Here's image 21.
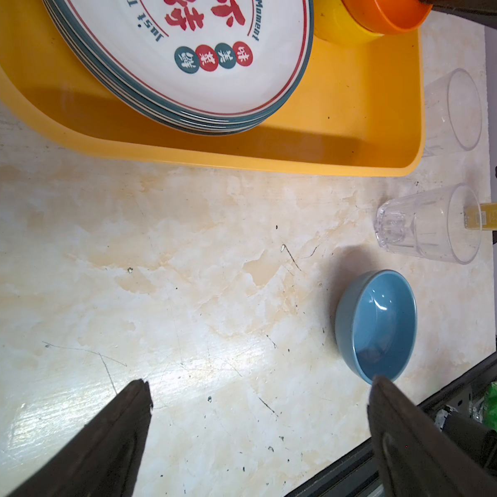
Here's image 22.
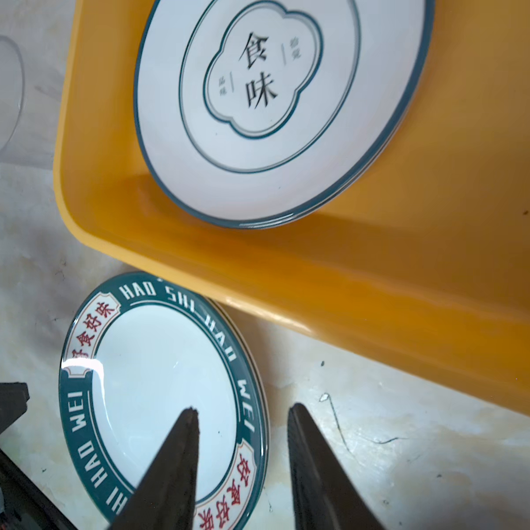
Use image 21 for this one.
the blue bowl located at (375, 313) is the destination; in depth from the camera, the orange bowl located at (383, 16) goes farther
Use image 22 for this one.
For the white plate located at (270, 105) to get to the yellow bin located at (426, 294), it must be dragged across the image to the right.
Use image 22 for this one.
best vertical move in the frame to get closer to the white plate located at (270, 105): up
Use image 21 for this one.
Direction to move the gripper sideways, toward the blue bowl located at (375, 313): right.
